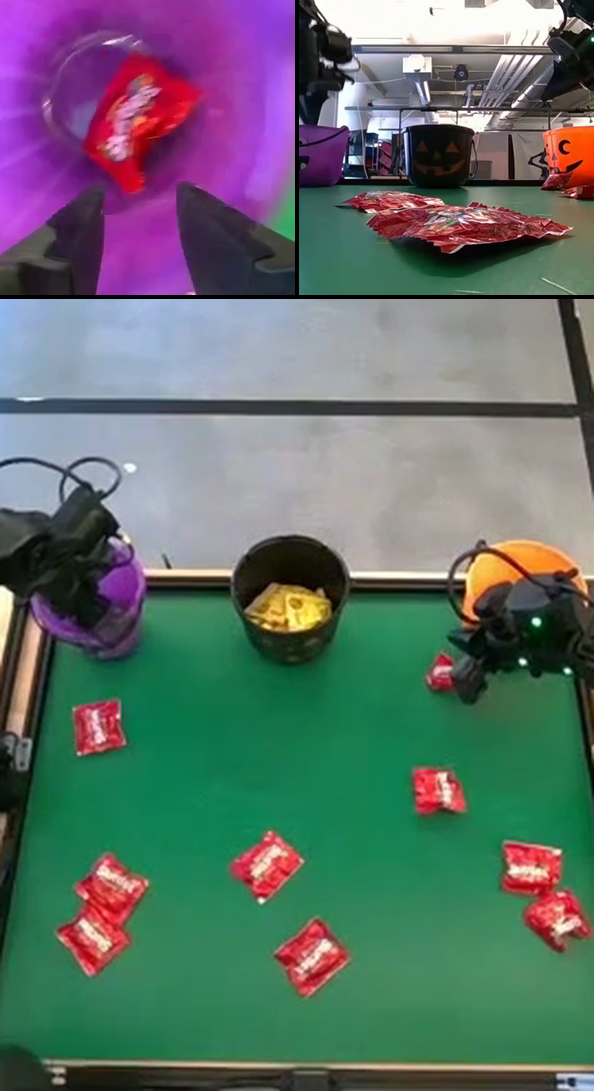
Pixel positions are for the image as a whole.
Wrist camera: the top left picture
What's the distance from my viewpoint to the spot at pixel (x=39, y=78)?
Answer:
20.9 cm
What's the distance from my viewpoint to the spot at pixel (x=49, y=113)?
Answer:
22.2 cm
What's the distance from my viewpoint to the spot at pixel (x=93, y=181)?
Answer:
20.9 cm
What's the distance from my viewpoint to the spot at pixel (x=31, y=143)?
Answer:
20.1 cm
